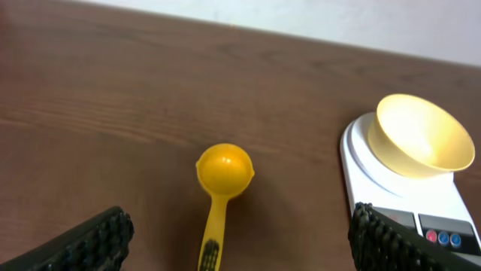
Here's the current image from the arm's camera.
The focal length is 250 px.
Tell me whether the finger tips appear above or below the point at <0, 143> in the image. below
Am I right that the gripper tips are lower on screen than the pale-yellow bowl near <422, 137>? yes
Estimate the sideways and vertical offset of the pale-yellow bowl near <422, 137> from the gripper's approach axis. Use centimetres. right 25.4 cm, then down 7.9 cm
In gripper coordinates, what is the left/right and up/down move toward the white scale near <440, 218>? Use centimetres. right 24.1 cm, then down 14.6 cm
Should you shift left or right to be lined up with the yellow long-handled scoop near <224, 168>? left
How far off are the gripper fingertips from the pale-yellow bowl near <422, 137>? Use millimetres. 355 mm
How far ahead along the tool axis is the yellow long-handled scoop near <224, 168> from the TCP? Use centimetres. 17.3 cm
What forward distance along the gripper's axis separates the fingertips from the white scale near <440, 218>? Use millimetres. 148 mm
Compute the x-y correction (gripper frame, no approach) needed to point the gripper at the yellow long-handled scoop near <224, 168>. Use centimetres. left 2.1 cm, then down 9.1 cm
